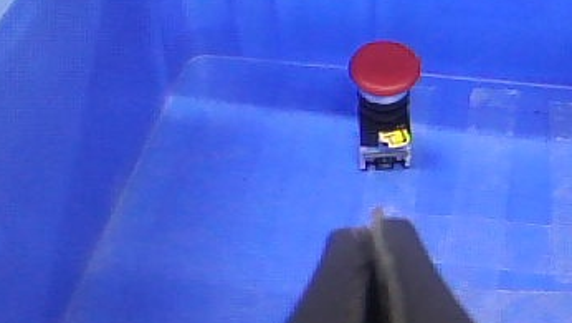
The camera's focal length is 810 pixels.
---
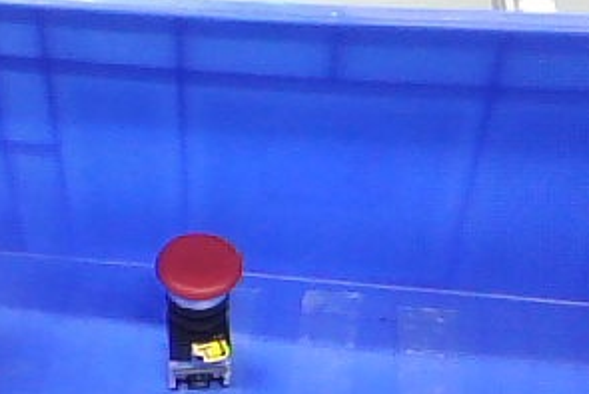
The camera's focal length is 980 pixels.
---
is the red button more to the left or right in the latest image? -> left
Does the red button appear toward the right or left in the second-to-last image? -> right
